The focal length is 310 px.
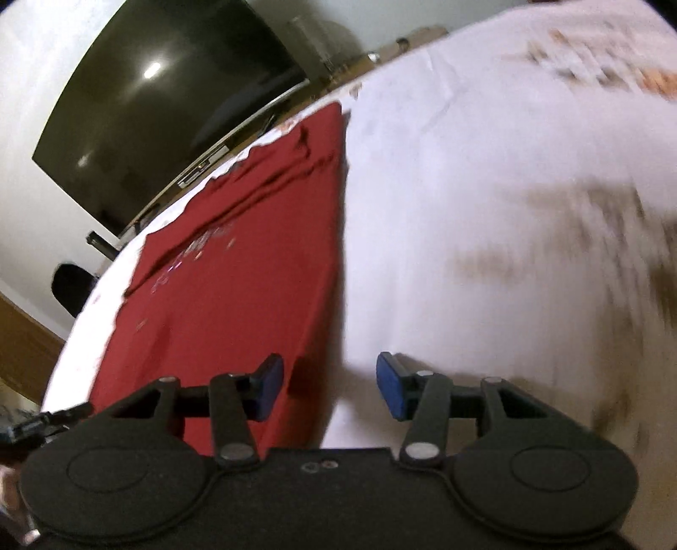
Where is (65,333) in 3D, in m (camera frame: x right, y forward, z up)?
(-2.812, 2.414, -0.488)

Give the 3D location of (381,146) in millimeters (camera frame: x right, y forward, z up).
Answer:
(52, 302, 147)

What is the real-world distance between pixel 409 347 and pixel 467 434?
6.1cm

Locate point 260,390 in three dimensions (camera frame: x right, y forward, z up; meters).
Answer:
(-0.024, 0.100, -0.035)

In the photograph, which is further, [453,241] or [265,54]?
[265,54]

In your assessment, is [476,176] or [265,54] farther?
[265,54]

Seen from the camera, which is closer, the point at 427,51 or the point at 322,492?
the point at 322,492

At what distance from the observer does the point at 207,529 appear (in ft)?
0.115

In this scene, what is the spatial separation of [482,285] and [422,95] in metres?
0.294

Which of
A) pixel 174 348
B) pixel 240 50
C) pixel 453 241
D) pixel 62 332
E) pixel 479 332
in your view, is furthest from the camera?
pixel 62 332

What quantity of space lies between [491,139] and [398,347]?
19.6 centimetres

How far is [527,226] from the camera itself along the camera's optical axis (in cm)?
16.2

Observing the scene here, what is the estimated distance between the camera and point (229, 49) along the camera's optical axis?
0.774 metres

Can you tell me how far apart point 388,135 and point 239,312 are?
9.35 inches

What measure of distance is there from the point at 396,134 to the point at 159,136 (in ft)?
3.520

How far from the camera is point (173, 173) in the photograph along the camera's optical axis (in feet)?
3.616

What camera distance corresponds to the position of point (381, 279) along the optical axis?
20.4 cm

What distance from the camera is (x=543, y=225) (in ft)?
0.507

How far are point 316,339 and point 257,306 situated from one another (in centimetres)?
7.6

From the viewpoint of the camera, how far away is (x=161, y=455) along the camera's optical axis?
0.050m

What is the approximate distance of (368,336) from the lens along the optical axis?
0.183 metres

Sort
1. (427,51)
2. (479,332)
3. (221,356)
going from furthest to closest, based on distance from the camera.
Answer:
(427,51) > (221,356) > (479,332)

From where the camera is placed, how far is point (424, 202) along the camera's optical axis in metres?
0.223
